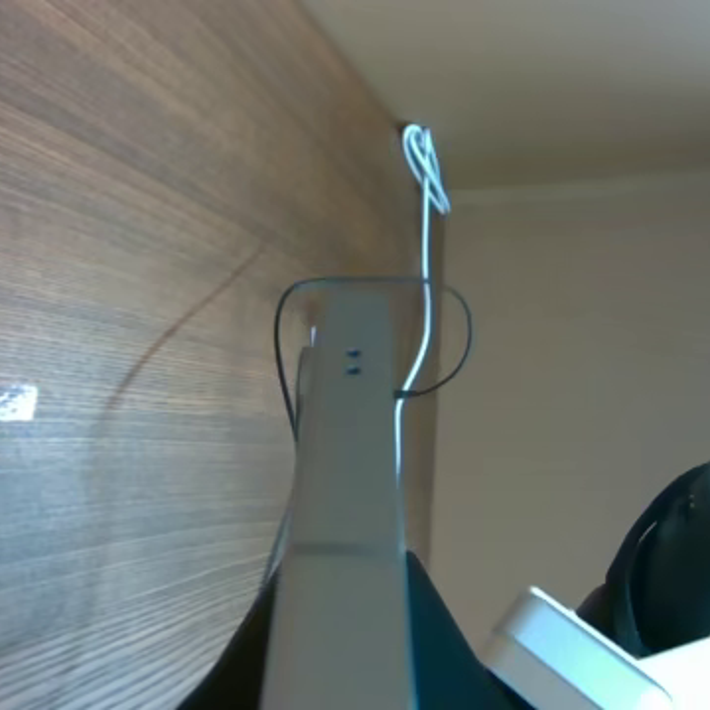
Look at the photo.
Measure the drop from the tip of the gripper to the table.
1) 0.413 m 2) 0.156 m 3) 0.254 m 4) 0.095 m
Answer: 3
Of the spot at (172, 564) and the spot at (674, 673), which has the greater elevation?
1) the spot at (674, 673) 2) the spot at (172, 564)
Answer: 1
